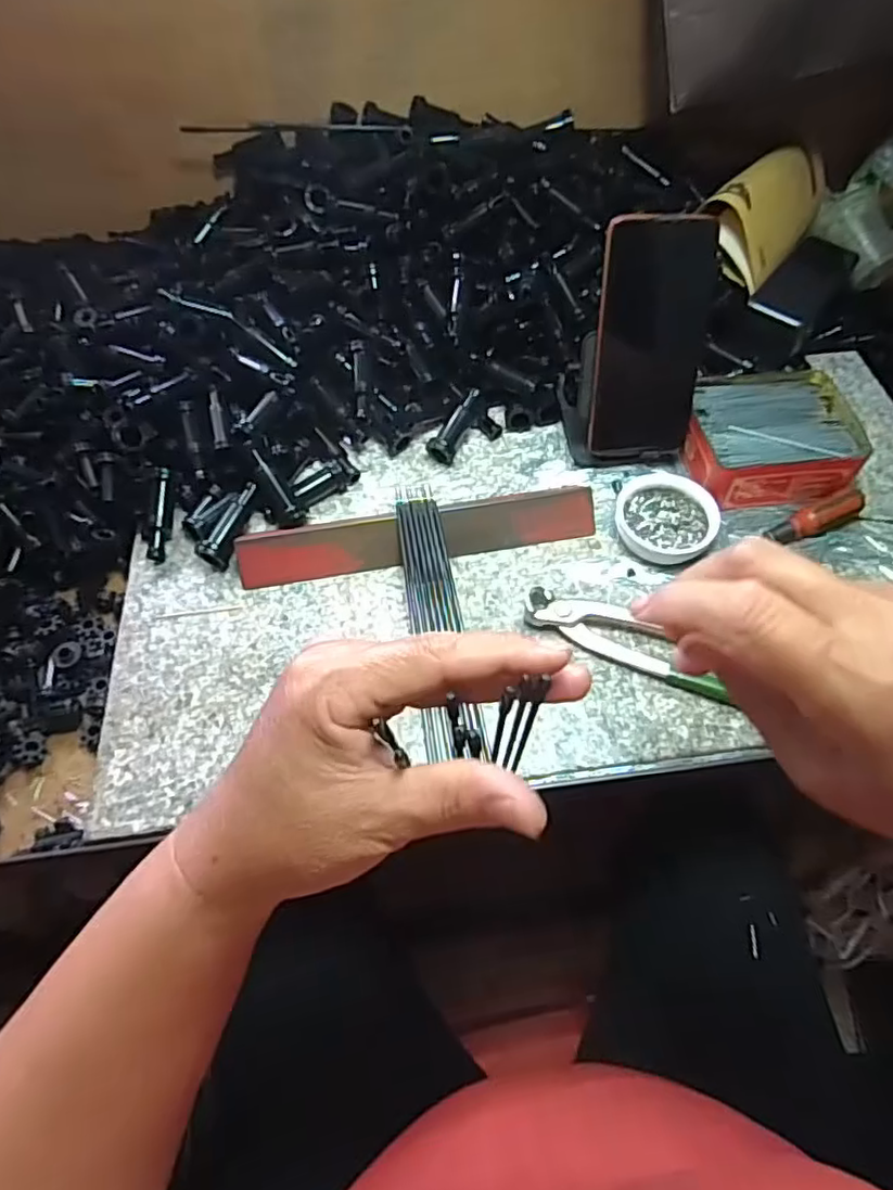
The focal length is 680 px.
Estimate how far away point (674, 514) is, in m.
0.493
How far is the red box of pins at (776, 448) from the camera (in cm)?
54.0
